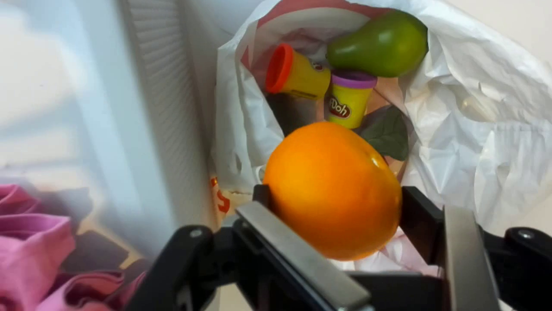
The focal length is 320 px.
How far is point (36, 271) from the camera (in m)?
0.171
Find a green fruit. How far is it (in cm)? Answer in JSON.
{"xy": [384, 50], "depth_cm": 29.8}
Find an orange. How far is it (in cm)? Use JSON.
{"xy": [330, 179], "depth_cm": 13.9}
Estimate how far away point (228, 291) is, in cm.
44.4
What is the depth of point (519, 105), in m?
0.260
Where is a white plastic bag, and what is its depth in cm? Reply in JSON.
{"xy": [474, 100], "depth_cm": 29.3}
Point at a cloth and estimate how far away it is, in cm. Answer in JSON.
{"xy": [39, 288], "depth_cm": 17.3}
